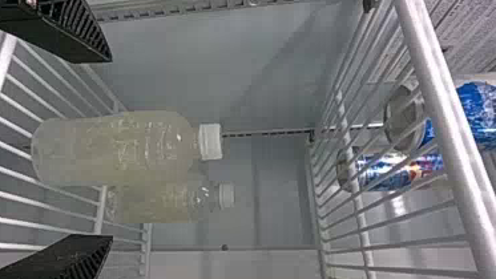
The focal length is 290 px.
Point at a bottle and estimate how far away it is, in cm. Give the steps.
Pixel: (136, 146)
Opposite edges: (33, 154), (220, 142)
Size in pixels = sqrt((220 - 33)^2 + (154 - 142)^2) = 187 px
Real size: about 15.4 cm
Depth = focal length * real size / size in pixels = 290 * 15.4 / 187 = 23.9 cm
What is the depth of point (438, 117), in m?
0.147
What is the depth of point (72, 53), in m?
0.156
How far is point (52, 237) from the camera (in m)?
0.514
